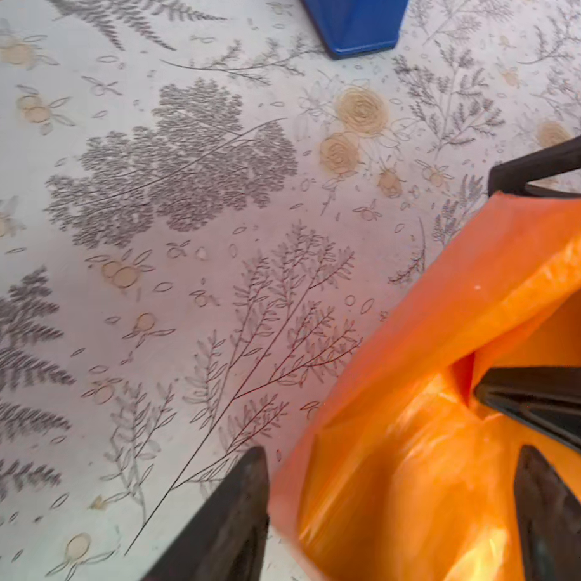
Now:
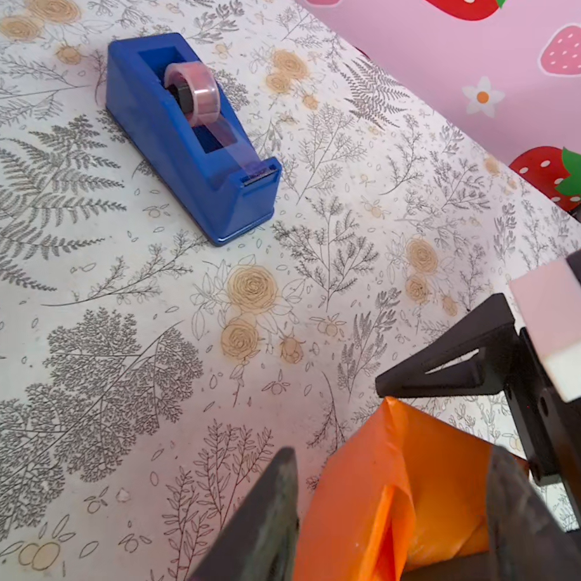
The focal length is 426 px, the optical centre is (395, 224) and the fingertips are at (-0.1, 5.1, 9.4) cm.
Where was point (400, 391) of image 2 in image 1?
[520, 189]
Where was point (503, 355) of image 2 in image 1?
out of view
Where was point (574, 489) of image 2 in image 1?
out of view
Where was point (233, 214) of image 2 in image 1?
[354, 17]
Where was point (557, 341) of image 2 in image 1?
out of view
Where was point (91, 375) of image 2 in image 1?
[192, 136]
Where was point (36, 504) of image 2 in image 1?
[125, 230]
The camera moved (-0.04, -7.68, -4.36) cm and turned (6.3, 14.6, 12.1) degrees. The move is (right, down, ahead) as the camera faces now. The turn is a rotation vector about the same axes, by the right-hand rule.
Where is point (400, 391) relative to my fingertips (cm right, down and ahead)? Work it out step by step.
Same point in image 1: (520, 189)
Lens distortion: small, but non-square pixels can throw off triangulation
Estimated depth ≈ 22.7 cm
Right of the camera ≈ 0.3 cm
Down from the camera ≈ 8.3 cm
Offset = (right, down, depth) - fingertips = (0.3, 8.3, 22.7) - (-0.1, 5.1, 9.4) = (0.4, 3.2, 13.3) cm
If I closed now, would that point be between the fingertips? no
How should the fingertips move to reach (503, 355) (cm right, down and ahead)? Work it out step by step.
Same point in image 1: out of view, so can't triangulate
Estimated depth ≈ 22.9 cm
Right of the camera ≈ 5.8 cm
Down from the camera ≈ 6.6 cm
Offset = (right, down, depth) - fingertips = (5.8, 6.6, 22.9) - (-0.1, 5.1, 9.4) = (5.9, 1.5, 13.5) cm
If I closed now, would that point be between the fingertips? no
